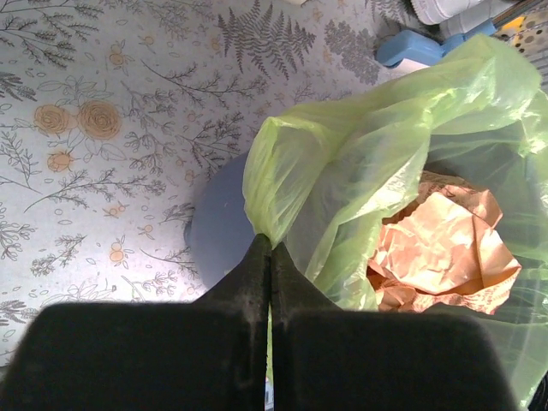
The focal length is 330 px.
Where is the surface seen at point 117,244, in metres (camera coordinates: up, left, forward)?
(-0.035, 0.164, 0.349)

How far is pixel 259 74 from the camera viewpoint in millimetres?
432

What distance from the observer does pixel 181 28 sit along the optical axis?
0.370 m

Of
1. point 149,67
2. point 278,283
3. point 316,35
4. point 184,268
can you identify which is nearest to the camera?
point 278,283

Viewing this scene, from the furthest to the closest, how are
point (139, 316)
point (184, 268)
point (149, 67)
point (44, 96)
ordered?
point (184, 268), point (149, 67), point (44, 96), point (139, 316)

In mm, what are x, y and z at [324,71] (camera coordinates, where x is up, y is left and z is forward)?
(209, -76, 495)

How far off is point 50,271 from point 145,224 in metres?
0.098

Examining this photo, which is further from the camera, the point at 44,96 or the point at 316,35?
the point at 316,35

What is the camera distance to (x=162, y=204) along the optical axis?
0.372 m

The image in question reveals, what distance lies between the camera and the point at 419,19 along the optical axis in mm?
619

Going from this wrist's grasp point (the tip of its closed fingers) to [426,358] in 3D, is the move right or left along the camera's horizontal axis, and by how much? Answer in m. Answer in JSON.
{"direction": "right", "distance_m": 0.016}

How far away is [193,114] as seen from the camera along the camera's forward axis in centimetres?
38.3

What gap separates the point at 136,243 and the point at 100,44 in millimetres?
204

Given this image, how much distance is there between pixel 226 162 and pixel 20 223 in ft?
0.713

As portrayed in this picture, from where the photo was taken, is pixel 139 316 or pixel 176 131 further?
pixel 176 131

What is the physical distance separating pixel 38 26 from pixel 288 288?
1.178 ft

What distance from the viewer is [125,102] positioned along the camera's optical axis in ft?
1.122

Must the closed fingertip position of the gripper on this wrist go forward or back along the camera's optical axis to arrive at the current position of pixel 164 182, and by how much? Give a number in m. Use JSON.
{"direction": "forward", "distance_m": 0.222}

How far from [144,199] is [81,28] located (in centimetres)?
17.6

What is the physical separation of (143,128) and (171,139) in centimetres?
3.2

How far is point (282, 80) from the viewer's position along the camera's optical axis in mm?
453

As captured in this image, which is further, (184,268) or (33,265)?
(184,268)

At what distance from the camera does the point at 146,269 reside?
1.206 ft

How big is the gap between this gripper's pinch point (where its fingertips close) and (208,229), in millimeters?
260

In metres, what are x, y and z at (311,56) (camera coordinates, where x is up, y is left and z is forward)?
(0.226, -0.056, 0.480)

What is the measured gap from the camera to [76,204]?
32.5 centimetres

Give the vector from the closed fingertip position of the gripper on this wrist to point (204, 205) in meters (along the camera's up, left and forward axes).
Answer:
(0.023, 0.080, 0.244)
